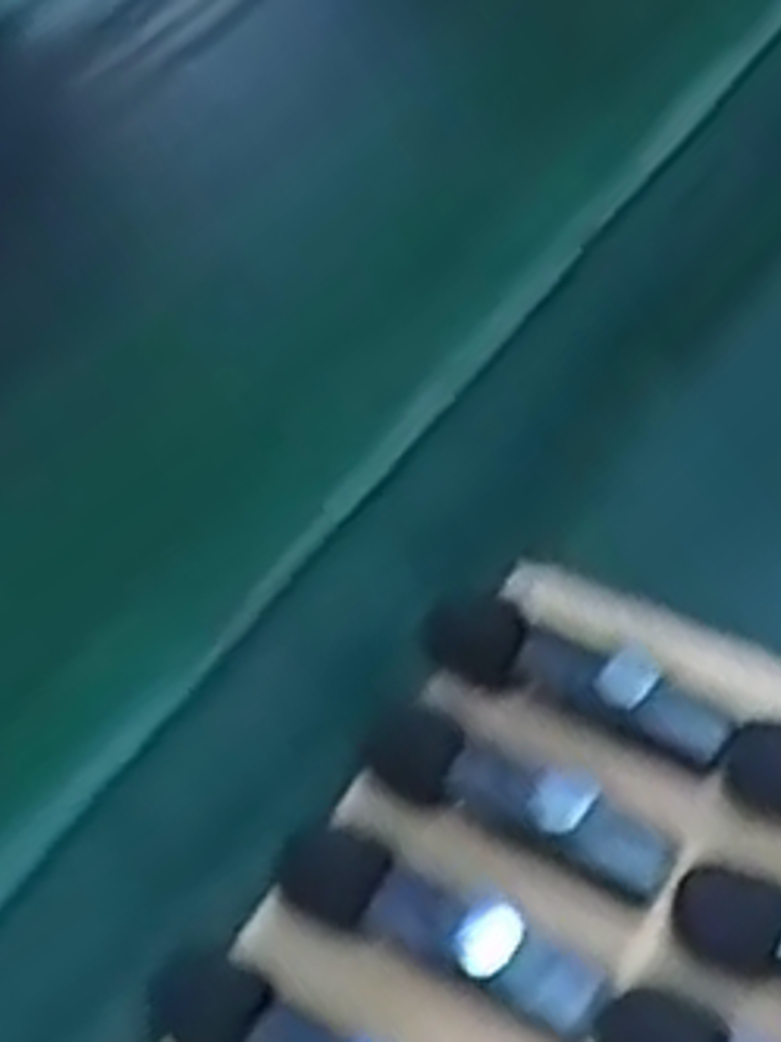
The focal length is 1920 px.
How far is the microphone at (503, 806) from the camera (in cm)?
35.8
